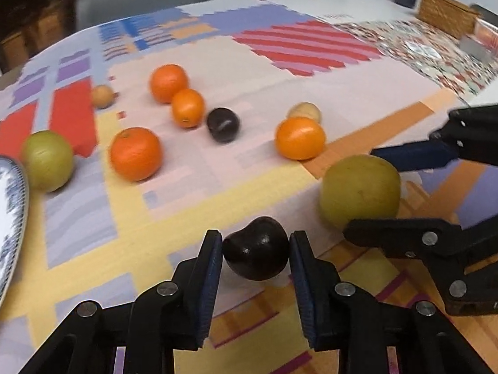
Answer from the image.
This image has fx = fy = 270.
Q: need width of the dark plum
A: 30 mm
Q: Give the depth of the wicker basket relative to the camera.
A: 521 mm
Q: Identify the one closer to the camera: the patchwork tablecloth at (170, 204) or the dark plum.
A: The dark plum
Q: Please compute the straight-line distance between the patchwork tablecloth and the wicker basket at (446, 11).
A: 821 mm
